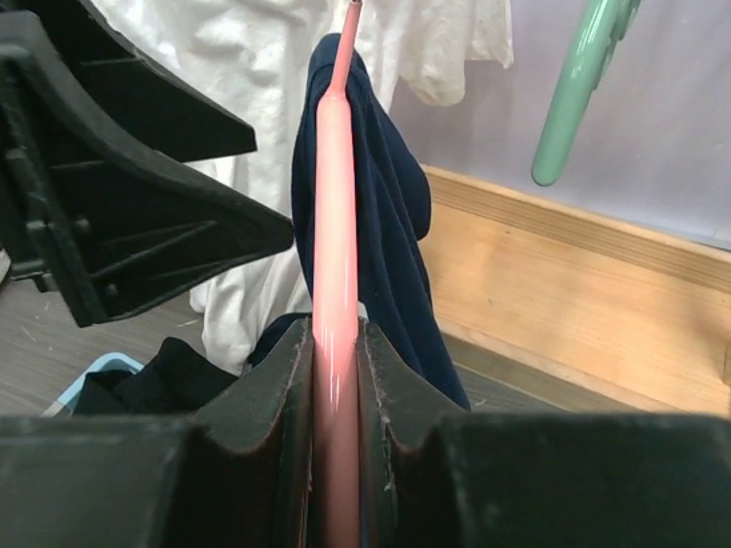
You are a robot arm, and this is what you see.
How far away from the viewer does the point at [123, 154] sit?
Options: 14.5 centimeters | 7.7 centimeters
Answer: 14.5 centimeters
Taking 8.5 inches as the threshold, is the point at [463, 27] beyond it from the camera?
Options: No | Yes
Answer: Yes
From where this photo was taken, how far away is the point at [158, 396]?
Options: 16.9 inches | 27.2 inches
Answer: 16.9 inches
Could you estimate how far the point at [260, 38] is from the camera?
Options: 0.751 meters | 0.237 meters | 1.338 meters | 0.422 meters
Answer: 0.422 meters
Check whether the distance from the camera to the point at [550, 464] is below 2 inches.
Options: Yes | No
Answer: Yes
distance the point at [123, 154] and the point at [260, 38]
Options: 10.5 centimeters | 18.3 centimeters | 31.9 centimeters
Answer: 31.9 centimeters
